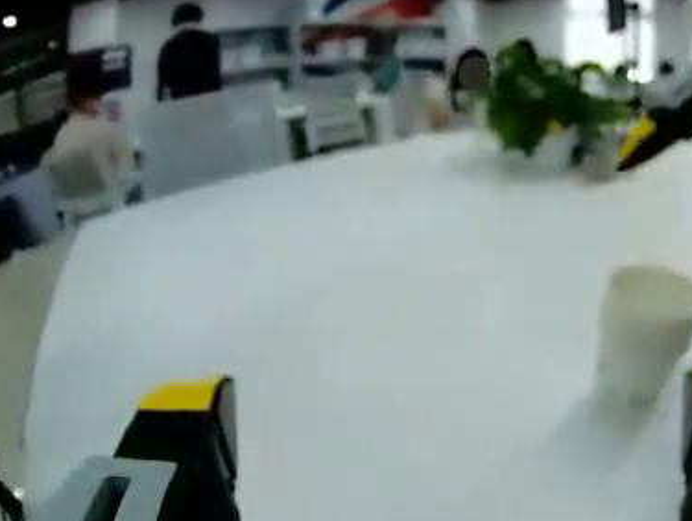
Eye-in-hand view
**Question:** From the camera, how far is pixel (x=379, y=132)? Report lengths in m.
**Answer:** 3.123 m

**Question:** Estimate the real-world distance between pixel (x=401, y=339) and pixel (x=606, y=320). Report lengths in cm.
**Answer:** 21.2 cm

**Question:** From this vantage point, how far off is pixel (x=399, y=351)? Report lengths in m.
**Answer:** 0.373 m

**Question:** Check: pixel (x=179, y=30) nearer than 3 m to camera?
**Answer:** yes

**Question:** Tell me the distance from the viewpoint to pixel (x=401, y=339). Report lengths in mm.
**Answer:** 391 mm

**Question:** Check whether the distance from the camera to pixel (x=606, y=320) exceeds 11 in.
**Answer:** no

